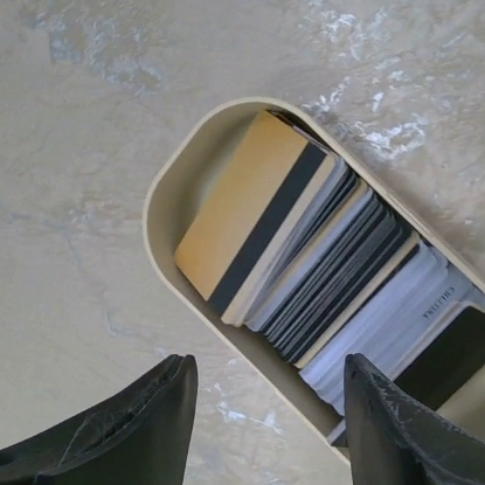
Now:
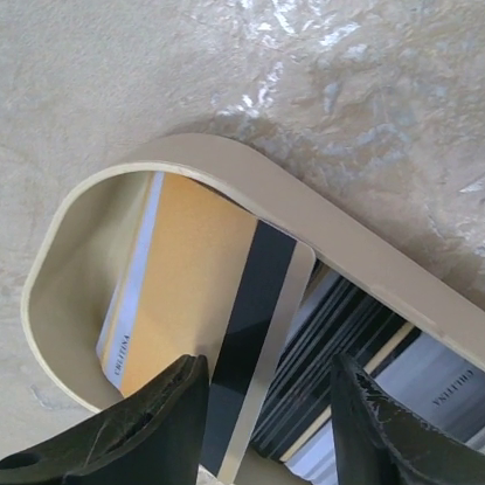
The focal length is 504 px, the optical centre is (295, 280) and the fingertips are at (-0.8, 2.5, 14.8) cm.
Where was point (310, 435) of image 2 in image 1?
[322, 345]
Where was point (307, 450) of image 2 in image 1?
[319, 360]
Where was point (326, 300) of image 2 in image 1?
[355, 221]
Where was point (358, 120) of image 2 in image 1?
[393, 119]
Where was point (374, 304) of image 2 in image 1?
[388, 224]
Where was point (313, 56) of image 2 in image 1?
[369, 75]
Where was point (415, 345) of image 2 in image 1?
[413, 261]
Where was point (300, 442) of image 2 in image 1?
[313, 351]
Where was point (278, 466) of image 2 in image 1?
[292, 371]
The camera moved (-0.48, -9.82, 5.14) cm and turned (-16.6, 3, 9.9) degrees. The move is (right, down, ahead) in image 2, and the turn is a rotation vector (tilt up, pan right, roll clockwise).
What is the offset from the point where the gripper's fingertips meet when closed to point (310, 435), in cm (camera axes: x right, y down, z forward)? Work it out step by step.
Match in image 1: (322, 345)
Lens distortion: small
With the camera's turn undone = (322, 345) rotated by (16.6, -3, -9.9) degrees = (294, 195)
Parallax in y = 195 − 435 = -240 px
Pixels from centre = 195 − 280 = -85 px
Depth = (focal length × move down − pixels from centre × move ahead) ÷ parallax = (504 × (-9.82) − (-85) × 5.14) ÷ (-240) = (-4949.28 − (-436.9)) ÷ (-240) = -4512.38 ÷ (-240) = 18.8 cm
Right of the camera = (x − centre x) × depth ÷ focal length = (310 − 295) × 18.8 ÷ 504 = 0.6 cm
Down from the camera = (y − centre y) × depth ÷ focal length = (435 − 280) × 18.8 ÷ 504 = 5.8 cm
From the fingertips = (right, down, depth) − fingertips = (0.6, 5.8, 18.8) − (-0.8, 2.5, 14.8) = (1.4, 3.3, 4.0) cm
Between the fingers? no
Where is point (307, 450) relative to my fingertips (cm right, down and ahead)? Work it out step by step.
Match in image 1: (319, 360)
Lens distortion: small
With the camera's turn undone = (319, 360) rotated by (16.6, -3, -9.9) degrees = (293, 211)
Parallax in y = 211 − 450 = -239 px
Pixels from centre = 211 − 280 = -69 px
Depth = (focal length × move down − pixels from centre × move ahead) ÷ parallax = (504 × (-9.82) − (-69) × 5.14) ÷ (-239) = (-4949.28 − (-354.66)) ÷ (-239) = -4594.62 ÷ (-239) = 19.2 cm
Right of the camera = (x − centre x) × depth ÷ focal length = (307 − 295) × 19.2 ÷ 504 = 0.5 cm
Down from the camera = (y − centre y) × depth ÷ focal length = (450 − 280) × 19.2 ÷ 504 = 6.5 cm
From the fingertips = (right, down, depth) − fingertips = (0.5, 6.5, 19.2) − (-0.8, 2.5, 14.8) = (1.3, 4.0, 4.4) cm
Between the fingers? no
